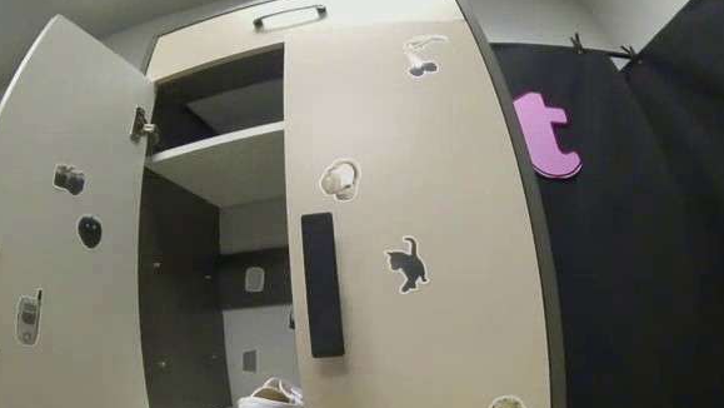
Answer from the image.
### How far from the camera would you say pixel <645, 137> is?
around 91 centimetres

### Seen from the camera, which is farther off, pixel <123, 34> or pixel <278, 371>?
pixel <123, 34>

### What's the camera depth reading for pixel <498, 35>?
around 172 centimetres

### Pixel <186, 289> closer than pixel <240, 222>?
yes

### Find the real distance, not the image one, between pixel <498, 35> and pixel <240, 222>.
around 162 centimetres

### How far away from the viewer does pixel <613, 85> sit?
around 100 centimetres

